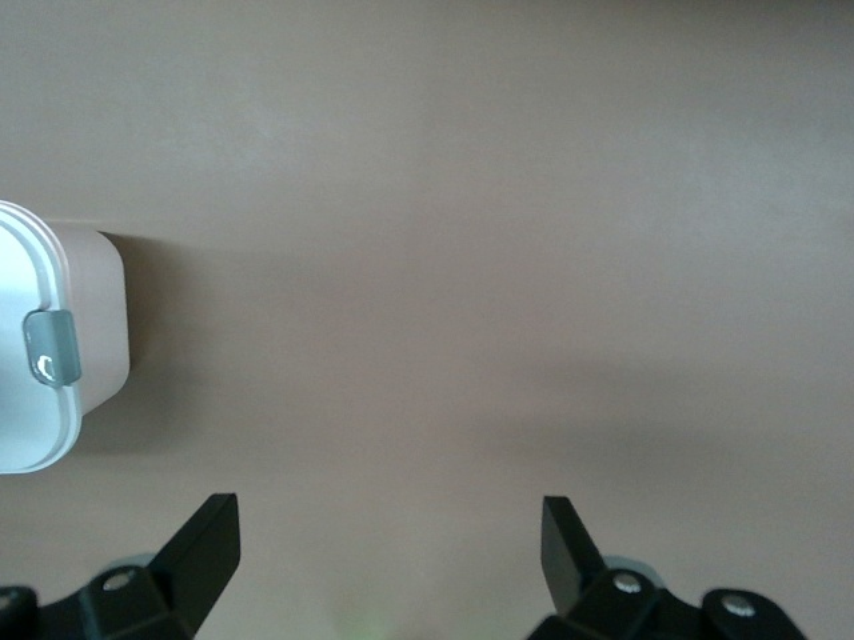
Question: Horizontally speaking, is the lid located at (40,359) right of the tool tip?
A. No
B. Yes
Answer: A

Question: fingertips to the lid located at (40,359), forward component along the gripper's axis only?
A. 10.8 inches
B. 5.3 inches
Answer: A

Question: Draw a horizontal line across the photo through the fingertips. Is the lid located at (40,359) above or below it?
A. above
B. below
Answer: A

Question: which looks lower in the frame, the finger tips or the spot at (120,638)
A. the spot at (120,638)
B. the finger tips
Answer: A

